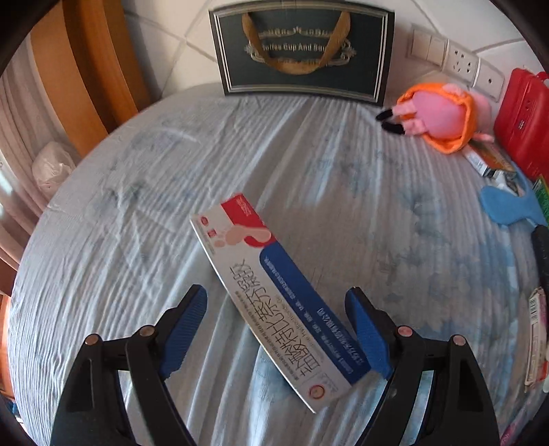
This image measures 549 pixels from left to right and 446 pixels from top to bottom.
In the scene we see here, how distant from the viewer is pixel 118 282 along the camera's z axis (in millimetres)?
139

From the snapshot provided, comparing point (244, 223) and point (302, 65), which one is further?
point (302, 65)

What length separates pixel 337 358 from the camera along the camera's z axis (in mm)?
87

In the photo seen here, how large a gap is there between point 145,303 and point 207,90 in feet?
1.419

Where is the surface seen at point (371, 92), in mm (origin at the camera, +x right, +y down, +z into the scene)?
(157, -219, 256)

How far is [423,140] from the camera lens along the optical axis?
0.217 metres

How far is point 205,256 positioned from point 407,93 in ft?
1.092

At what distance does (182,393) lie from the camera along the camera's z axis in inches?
3.74

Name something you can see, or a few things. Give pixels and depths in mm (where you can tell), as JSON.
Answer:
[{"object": "blue boomerang", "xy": [508, 206]}, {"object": "dark gift box", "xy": [302, 55], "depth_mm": 232}, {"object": "tablecloth", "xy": [343, 192], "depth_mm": 172}, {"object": "red case", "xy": [525, 127]}, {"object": "pink plush", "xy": [439, 117]}]

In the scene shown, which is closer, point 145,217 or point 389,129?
point 145,217

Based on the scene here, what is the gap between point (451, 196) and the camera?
0.163 m

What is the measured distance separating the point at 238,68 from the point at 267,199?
26.8 cm

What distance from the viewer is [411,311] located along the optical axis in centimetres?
11.3

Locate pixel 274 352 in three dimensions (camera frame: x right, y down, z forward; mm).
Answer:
(1, 59, 90)

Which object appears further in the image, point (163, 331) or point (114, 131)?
point (114, 131)

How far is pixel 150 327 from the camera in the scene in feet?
0.235

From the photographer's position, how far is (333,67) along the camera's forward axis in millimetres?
238

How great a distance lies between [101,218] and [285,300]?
224mm
